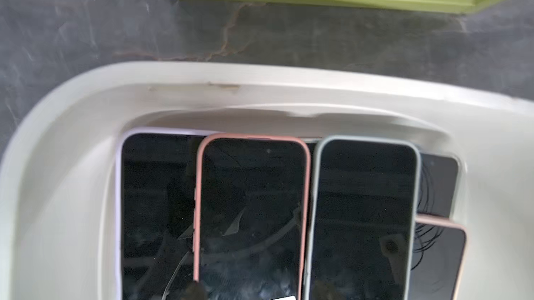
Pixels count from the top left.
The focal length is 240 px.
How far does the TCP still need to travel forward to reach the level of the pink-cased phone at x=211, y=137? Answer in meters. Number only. 0.078
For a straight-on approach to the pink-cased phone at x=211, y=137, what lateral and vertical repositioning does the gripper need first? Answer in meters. left 0.030 and up 0.028
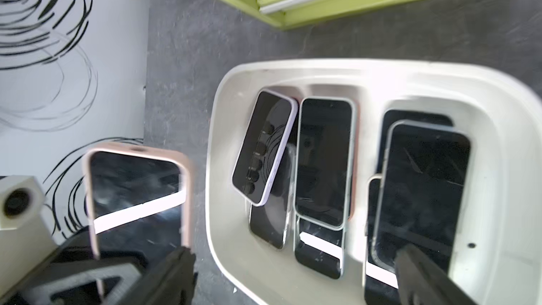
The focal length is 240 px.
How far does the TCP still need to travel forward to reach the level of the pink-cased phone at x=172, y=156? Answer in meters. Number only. 0.093
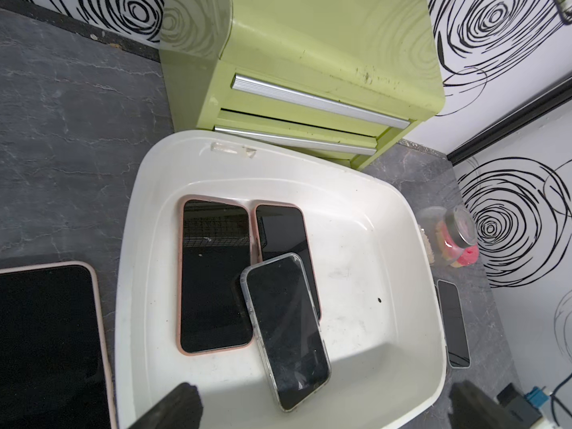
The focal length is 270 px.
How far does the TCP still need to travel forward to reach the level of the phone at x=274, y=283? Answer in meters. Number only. 0.193
